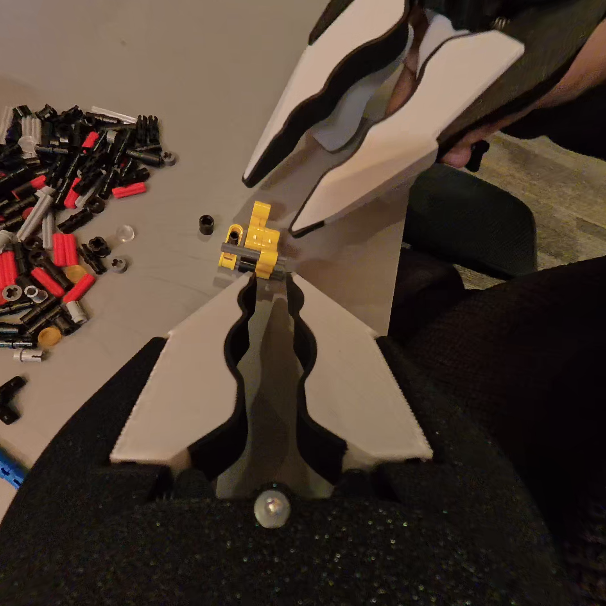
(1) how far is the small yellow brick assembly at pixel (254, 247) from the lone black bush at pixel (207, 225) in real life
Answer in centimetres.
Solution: 2.8 centimetres
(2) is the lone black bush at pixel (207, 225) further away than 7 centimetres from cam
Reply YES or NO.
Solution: YES
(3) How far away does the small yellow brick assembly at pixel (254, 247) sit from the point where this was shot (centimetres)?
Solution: 15.3 centimetres
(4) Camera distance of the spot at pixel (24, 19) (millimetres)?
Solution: 168 millimetres
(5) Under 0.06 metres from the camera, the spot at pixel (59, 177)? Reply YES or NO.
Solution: NO
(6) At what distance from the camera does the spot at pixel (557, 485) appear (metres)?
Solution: 0.140 metres
